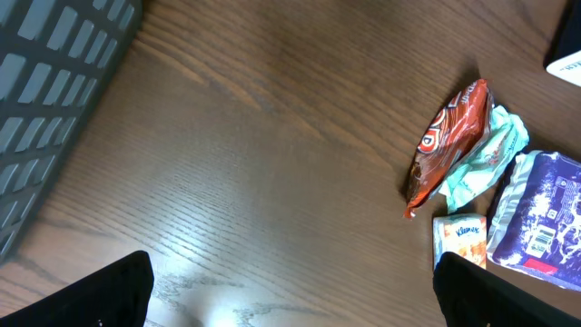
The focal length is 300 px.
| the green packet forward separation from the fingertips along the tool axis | 19.6 cm. |
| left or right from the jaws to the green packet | Right. |
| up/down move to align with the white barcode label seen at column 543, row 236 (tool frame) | 12.8 cm down. |
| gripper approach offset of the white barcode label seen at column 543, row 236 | 16.8 cm. |
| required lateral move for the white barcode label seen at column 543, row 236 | Right. |
